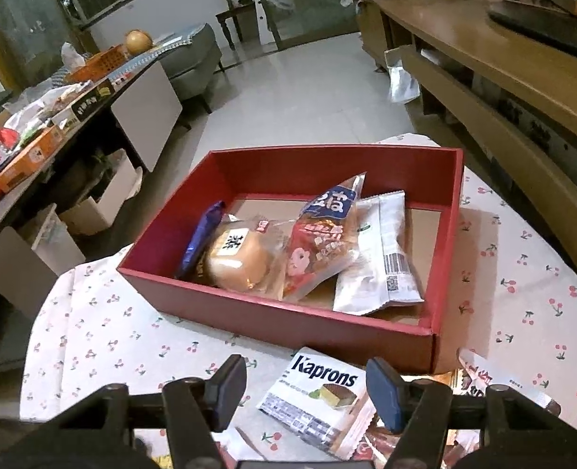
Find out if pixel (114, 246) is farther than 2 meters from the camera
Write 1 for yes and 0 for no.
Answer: 0
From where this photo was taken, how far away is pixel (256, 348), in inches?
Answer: 11
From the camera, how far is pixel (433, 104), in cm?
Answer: 75
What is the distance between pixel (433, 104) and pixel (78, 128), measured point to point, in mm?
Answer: 865
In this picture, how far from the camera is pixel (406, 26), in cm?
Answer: 54
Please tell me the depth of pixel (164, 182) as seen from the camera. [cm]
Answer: 123
